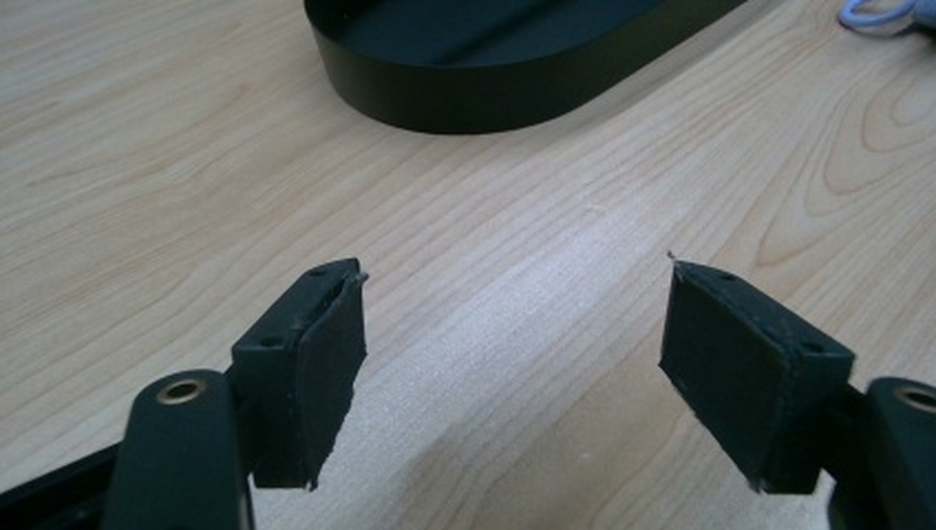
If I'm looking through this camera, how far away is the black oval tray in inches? 8.2 in
